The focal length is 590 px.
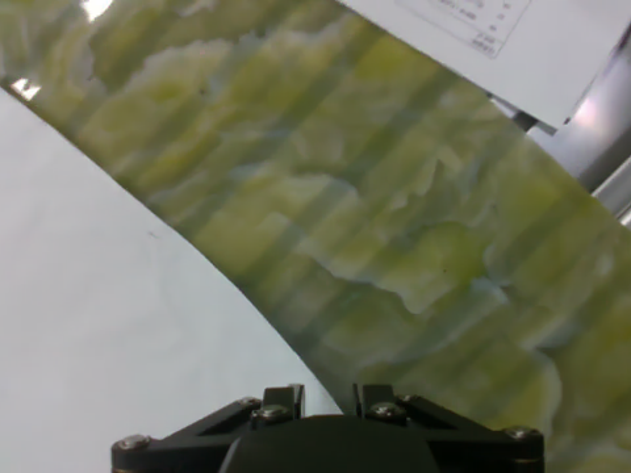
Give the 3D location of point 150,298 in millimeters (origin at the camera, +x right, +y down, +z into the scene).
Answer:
(-81, 31, 296)

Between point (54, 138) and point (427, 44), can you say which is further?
point (54, 138)

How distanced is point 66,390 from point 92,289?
2.06 inches

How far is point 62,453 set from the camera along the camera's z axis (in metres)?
0.30

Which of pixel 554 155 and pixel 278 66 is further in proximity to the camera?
pixel 278 66

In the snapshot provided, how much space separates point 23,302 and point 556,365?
0.854ft

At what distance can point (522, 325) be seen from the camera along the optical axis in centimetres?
26.7

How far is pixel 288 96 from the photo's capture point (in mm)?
286

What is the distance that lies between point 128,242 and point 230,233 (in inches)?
2.04

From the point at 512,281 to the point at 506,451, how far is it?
6.29 inches

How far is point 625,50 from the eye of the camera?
26.2 centimetres

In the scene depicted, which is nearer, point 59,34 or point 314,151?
point 314,151

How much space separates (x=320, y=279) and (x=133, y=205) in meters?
0.10

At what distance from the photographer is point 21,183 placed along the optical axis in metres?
0.31

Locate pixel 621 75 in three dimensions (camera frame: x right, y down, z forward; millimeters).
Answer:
(137, -72, 262)

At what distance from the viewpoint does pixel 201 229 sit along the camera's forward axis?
293mm

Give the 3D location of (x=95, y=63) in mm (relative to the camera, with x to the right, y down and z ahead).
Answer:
(-110, -86, 303)

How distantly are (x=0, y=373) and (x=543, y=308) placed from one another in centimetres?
26.8

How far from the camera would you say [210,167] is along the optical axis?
292mm

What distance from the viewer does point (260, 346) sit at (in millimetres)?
287

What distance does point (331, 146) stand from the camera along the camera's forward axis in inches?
11.10
